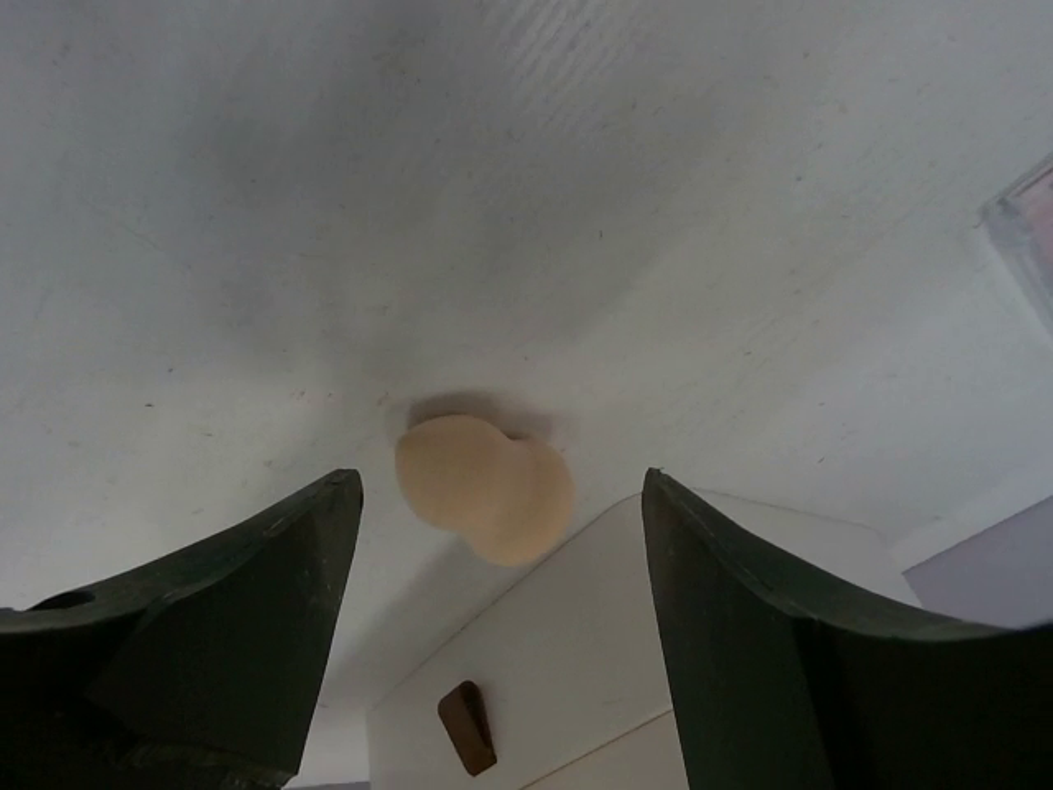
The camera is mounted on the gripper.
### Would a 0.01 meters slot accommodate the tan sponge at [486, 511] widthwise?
No

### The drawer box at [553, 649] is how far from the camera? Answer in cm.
26.1

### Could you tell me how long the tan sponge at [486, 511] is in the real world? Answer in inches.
2.1

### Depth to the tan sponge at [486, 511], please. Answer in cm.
17.4

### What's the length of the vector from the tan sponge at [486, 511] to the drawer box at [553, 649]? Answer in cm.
11.5

